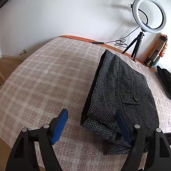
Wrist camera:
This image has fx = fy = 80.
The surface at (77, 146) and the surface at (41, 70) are 9 inches apart.
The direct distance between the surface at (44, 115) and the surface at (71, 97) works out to 3 inches.
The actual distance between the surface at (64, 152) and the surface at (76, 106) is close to 4 inches.
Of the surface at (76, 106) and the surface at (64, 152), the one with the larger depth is the surface at (76, 106).
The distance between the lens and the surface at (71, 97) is 7 inches.
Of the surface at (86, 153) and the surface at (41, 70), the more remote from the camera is the surface at (41, 70).
